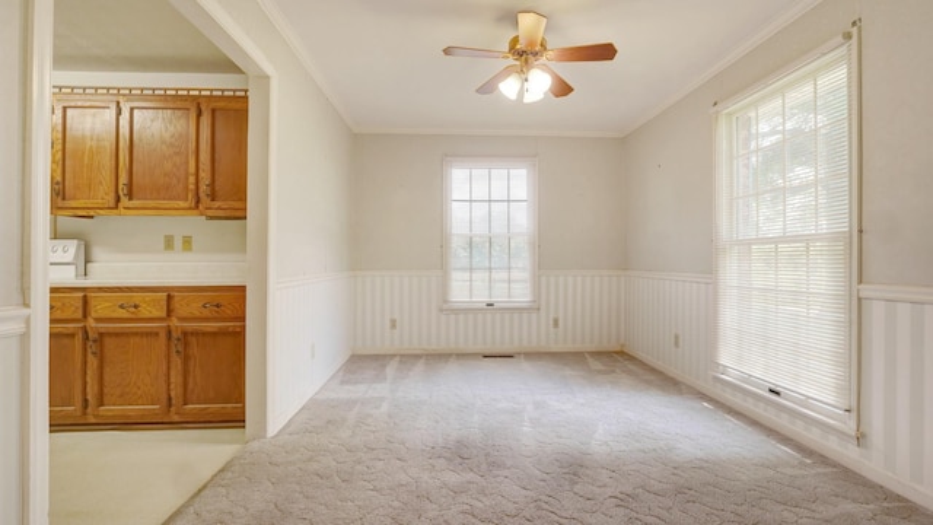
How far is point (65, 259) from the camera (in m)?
3.05
